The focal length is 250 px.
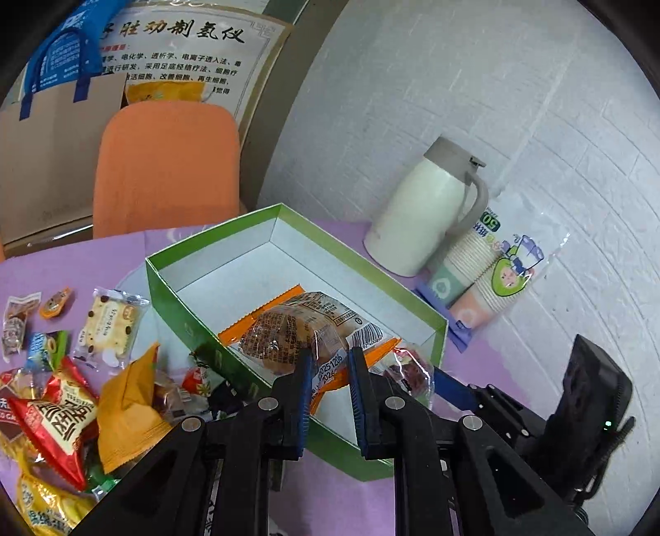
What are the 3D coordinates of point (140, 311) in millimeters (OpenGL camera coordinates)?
(-198, -24, -211)

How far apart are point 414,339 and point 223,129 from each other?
0.590 m

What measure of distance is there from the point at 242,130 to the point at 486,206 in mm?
861

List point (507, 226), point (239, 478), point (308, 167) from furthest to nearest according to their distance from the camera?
point (308, 167) > point (507, 226) > point (239, 478)

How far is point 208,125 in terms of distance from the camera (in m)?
0.442

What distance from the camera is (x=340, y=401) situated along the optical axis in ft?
0.799

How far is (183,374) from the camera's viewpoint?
0.194 meters

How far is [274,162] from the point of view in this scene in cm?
90.5

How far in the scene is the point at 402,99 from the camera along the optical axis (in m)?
0.460

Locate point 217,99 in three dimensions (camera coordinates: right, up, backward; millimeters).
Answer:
(-383, 642, -621)

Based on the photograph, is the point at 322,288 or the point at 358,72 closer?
the point at 322,288

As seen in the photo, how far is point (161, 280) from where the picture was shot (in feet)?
0.582

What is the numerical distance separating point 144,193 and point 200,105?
23.4cm

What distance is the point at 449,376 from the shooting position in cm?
18.1

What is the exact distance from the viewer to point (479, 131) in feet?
1.177

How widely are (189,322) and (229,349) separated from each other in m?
0.047

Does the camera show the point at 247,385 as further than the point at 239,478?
Yes

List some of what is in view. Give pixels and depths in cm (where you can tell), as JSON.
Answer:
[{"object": "wrapped biscuit", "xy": [109, 326]}, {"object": "packaged cake", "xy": [297, 326], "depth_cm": 13.0}]
